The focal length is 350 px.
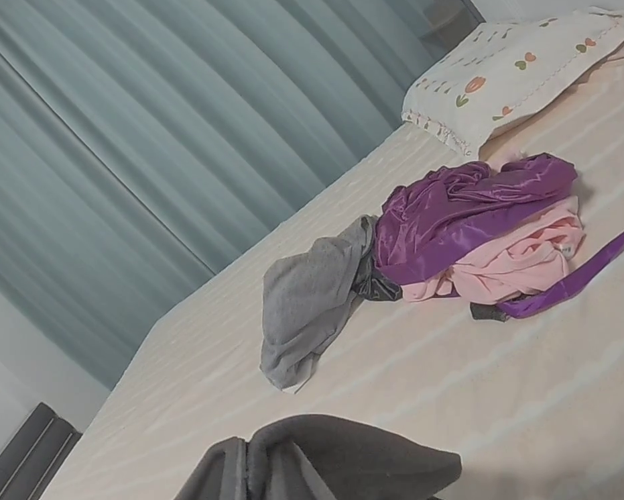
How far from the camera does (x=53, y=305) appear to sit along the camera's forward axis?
2.08m

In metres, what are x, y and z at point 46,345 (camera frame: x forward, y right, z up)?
(2.188, -2.084, -0.760)

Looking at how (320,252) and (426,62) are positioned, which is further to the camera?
(426,62)

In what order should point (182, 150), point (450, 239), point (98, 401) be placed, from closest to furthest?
point (450, 239) → point (182, 150) → point (98, 401)

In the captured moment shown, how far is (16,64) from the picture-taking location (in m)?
1.34

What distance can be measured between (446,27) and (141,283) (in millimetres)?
2031

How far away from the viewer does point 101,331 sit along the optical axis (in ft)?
7.11

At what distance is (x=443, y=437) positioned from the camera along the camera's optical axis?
0.29m

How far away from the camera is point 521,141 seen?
1.857ft

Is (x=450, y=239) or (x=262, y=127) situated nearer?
(x=450, y=239)

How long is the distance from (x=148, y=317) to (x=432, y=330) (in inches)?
81.65

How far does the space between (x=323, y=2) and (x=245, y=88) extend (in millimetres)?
506

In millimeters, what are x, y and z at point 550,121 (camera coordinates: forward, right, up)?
(541, 421, 220)

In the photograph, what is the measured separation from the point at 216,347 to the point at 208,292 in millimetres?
570

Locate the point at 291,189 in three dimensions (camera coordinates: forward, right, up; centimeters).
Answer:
(167.0, -9.6, 29.0)

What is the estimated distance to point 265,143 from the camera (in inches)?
61.98

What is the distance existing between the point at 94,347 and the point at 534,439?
9.137 ft

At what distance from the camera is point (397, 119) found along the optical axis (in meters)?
1.52

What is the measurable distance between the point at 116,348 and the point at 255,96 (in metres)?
2.00

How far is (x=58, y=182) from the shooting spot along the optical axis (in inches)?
65.35

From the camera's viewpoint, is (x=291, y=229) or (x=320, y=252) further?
(x=291, y=229)

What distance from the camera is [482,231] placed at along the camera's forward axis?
389mm

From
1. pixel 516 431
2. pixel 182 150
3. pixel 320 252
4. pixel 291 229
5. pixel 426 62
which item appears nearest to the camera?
pixel 516 431
